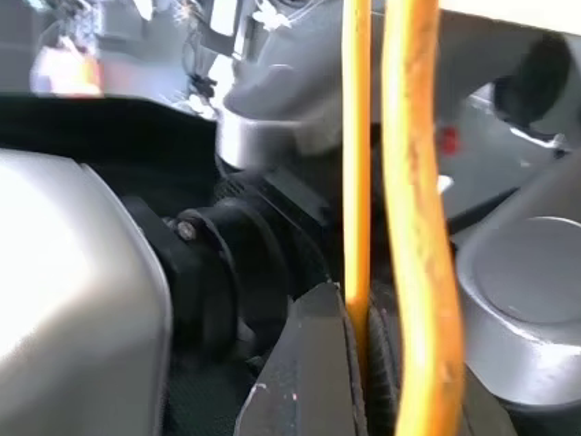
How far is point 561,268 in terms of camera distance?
226 mm

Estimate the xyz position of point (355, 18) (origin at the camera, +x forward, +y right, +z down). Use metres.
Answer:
(0.076, 0.009, -0.027)

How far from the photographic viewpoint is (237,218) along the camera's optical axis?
184 mm

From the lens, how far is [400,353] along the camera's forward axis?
2.78 inches

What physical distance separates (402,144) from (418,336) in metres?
0.02

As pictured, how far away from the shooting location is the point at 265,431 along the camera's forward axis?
6.3cm

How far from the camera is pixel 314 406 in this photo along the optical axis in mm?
63

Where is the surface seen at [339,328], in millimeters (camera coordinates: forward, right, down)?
(75, 7, 16)

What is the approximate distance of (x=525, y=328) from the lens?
21.4cm

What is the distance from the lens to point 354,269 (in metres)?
0.08

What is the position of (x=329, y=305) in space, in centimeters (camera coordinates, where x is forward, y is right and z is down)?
(8.0, 0.6, 1.3)

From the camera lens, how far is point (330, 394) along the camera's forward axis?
0.07 metres

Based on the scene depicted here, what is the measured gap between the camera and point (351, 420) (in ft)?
0.20

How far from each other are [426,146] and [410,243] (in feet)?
0.04
